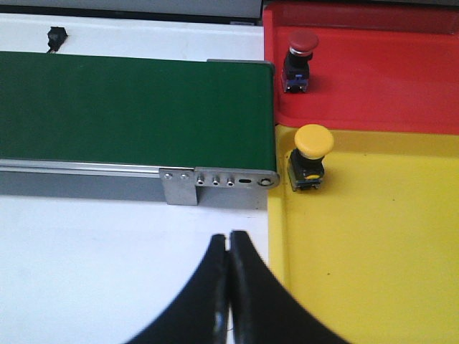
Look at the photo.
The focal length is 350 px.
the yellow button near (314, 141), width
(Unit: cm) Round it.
4
